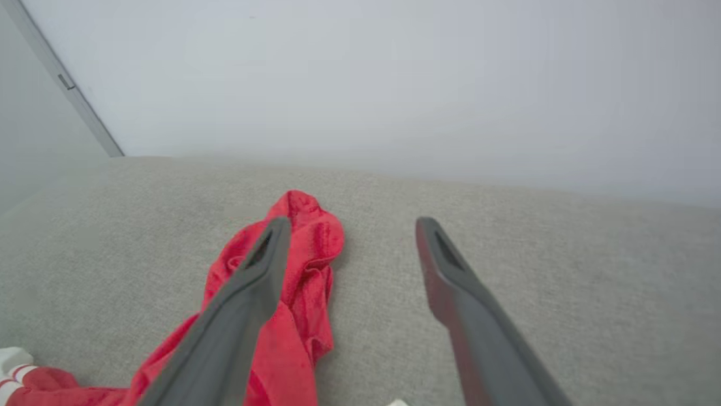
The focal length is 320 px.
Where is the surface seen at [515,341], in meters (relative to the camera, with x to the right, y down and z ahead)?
(0.032, 0.029, 0.066)

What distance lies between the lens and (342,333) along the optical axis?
21.5 cm

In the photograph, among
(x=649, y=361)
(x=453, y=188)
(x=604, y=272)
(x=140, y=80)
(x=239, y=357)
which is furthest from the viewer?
(x=140, y=80)

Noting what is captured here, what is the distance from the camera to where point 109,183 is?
1.479ft

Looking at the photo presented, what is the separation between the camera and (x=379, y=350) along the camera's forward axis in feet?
0.67

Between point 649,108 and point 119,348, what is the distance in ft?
1.91

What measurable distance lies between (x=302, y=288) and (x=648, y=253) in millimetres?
263

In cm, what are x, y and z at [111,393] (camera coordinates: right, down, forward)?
(-15.6, 11.9, 18.5)

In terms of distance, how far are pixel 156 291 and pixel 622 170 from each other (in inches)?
21.93

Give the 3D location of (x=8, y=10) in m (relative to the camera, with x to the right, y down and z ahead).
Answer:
(-0.707, -0.389, 0.572)

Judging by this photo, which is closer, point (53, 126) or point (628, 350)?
point (628, 350)

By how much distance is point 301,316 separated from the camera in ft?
0.69

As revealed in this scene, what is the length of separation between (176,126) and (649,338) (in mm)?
792

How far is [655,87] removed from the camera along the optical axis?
0.36 meters

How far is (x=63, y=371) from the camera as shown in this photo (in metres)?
0.20

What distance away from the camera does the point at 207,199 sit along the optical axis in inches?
14.68

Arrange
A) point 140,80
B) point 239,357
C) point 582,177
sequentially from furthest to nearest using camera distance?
1. point 140,80
2. point 582,177
3. point 239,357

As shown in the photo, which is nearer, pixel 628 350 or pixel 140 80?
pixel 628 350

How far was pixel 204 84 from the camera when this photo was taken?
57.6 centimetres

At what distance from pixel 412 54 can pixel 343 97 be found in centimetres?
12.2

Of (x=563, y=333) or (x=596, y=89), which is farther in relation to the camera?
(x=596, y=89)

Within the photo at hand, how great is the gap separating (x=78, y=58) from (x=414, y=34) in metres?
0.72

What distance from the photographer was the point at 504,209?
304mm
